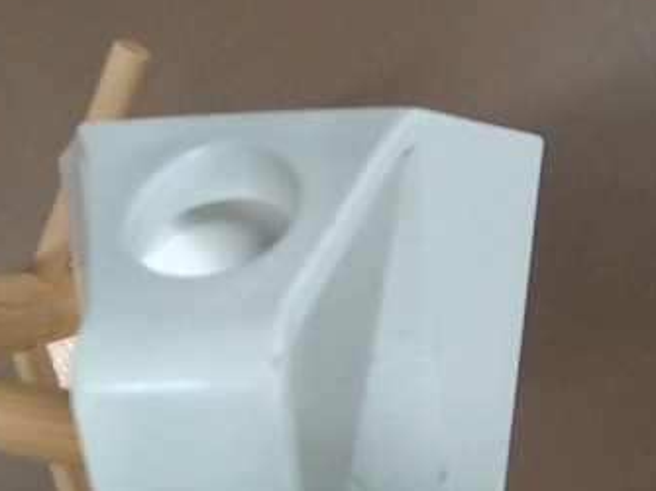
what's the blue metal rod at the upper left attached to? it's light wood, not blue metal
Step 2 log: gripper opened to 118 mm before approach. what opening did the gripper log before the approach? 118 mm
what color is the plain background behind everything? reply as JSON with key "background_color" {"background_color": "brown"}
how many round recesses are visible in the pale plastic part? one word One
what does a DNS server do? It translates domain names into IP addresses.
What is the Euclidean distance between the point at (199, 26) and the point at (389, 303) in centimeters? Approximately 30.0 cm
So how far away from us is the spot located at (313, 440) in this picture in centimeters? Approximately 9.1 cm
